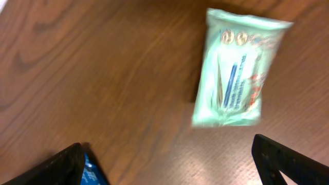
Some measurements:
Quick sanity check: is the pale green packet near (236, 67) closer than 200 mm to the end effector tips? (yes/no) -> Yes
